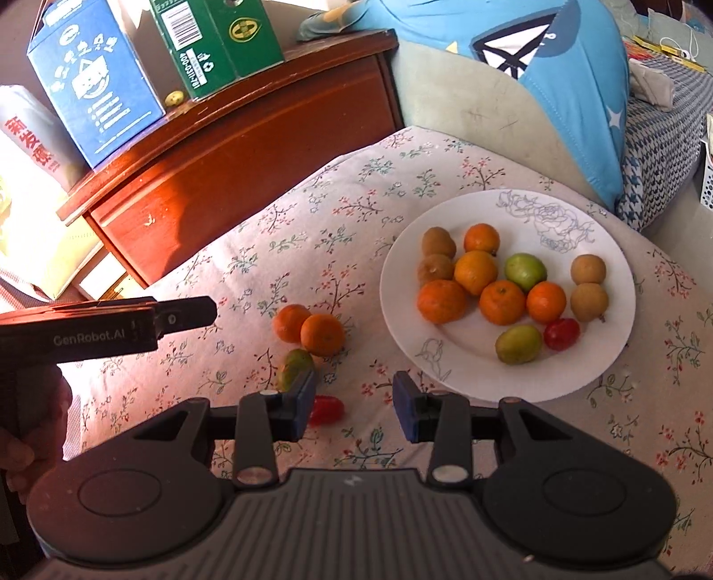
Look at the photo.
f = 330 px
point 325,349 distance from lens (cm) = 24
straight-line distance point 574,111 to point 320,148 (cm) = 32
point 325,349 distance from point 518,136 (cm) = 29
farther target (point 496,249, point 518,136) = point 518,136
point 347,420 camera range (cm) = 21
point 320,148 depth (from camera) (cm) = 42
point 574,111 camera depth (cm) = 21
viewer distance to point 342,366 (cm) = 24
